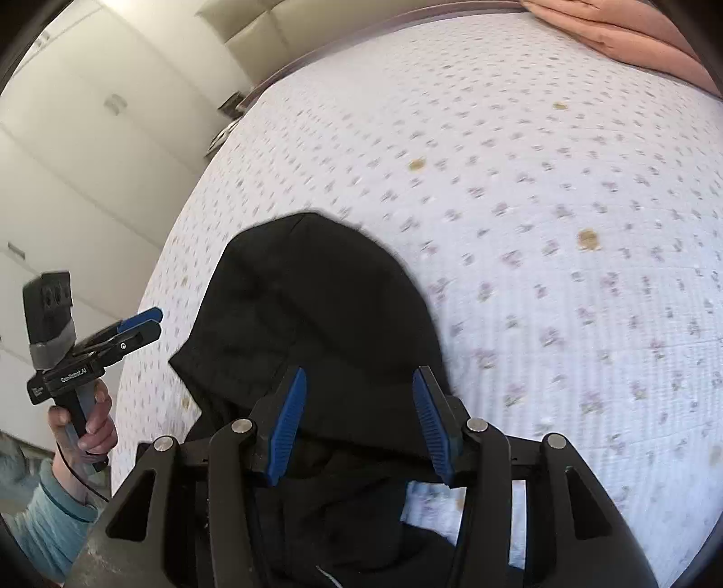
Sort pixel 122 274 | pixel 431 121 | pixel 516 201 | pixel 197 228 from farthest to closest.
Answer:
pixel 122 274 → pixel 197 228 → pixel 431 121 → pixel 516 201

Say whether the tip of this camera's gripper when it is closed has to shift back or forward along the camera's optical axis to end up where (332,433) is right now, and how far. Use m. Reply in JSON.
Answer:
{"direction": "forward", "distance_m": 0.066}

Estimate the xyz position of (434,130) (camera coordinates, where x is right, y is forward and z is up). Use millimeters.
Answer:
(101, 322, 244)

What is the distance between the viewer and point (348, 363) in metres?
0.22

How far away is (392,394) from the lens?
19.7 cm

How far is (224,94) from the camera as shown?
4.483 ft

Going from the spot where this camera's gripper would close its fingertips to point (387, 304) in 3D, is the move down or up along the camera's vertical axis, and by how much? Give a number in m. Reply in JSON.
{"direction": "up", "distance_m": 0.039}

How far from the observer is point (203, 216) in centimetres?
54.9

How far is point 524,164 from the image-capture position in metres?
0.24

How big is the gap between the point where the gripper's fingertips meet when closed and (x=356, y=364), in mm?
91

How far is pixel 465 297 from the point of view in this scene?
0.721 ft

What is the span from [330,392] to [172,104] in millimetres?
2079

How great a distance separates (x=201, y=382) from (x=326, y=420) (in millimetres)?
143

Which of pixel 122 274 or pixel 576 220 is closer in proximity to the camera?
pixel 576 220

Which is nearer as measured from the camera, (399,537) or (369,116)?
(399,537)

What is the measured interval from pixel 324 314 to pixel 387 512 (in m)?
0.17

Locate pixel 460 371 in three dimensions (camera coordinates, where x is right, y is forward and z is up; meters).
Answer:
(0.074, 0.199, -0.047)

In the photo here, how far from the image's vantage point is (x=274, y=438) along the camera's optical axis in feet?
0.24

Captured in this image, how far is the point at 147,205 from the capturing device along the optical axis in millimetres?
1185

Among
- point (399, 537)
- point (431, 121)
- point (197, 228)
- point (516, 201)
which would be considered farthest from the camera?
point (197, 228)

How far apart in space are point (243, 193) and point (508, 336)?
51.5cm

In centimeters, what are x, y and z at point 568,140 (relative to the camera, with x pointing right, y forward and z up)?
(24.8, 22.4, 20.0)

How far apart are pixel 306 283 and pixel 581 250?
24.6 cm

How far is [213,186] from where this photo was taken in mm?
615

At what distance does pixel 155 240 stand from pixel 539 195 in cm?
170.7

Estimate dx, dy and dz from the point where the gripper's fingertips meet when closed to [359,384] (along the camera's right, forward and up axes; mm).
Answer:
(-3, 82, -22)

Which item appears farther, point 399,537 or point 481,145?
point 481,145
